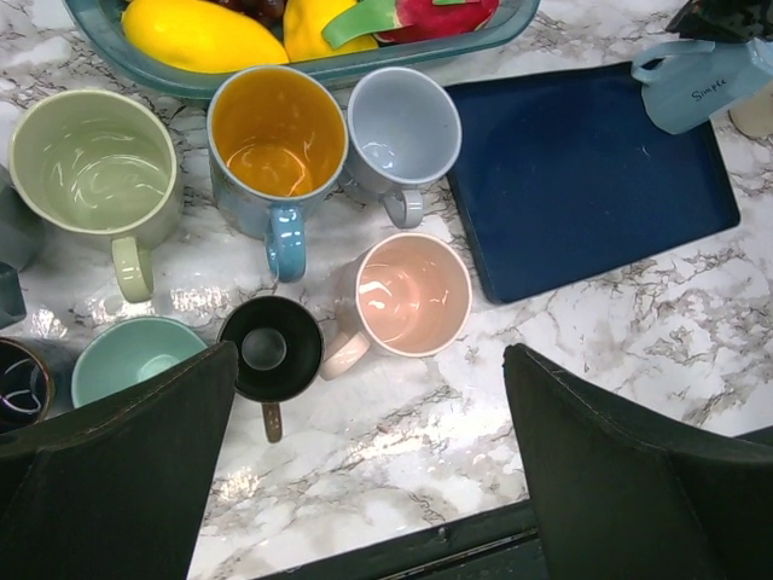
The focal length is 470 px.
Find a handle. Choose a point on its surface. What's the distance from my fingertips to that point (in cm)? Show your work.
Where the fingertips would meet: at (369, 355), depth ≈ 14.9 cm
Handle: at (129, 259), depth ≈ 28.4 cm
Ahead = object depth - fingertip depth = 28.4 - 14.9 = 13.5 cm
Right of the fingertips ≈ -15.1 cm
Down from the fingertips ≈ -4.1 cm
Straight-line distance = √(ahead² + right² + down²) = √(13.5² + (-15.1)² + (-4.1)²) = 20.7 cm
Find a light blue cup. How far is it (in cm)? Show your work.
Position in the image: (702, 77)
Edges: (695, 41), (722, 110)
Size in pixels = √((722 - 695)² + (110 - 41)²) = 74 px
Real size ≈ 7.5 cm
Distance = focal length × real size / size in pixels = 470 × 7.5 / 74 = 47.6 cm
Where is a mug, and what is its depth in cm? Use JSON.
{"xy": [92, 157], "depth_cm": 33.8}
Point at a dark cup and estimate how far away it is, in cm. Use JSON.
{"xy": [274, 332], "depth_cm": 37.3}
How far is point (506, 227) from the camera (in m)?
0.460
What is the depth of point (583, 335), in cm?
48.0
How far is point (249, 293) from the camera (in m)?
0.380
